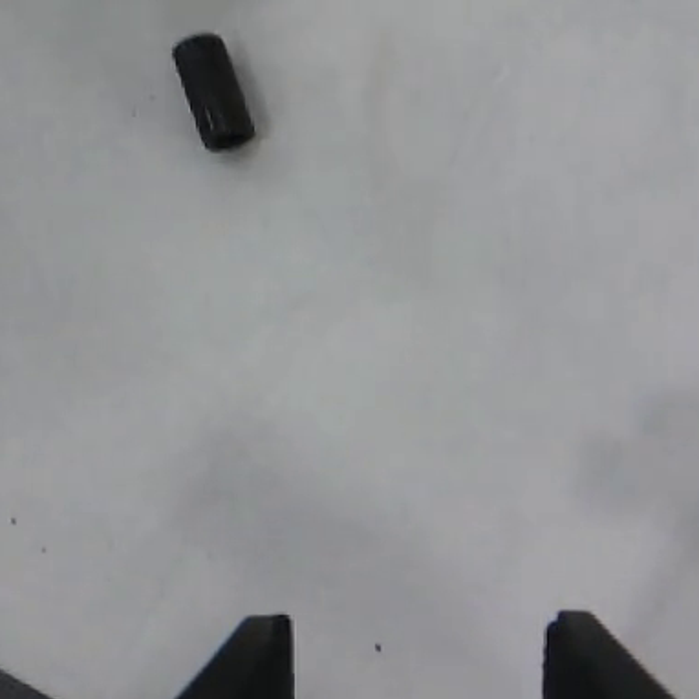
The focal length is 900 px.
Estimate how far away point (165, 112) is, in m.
0.30
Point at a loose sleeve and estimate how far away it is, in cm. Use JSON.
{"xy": [213, 92], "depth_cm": 28.9}
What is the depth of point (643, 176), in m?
0.30
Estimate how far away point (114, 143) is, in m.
0.31
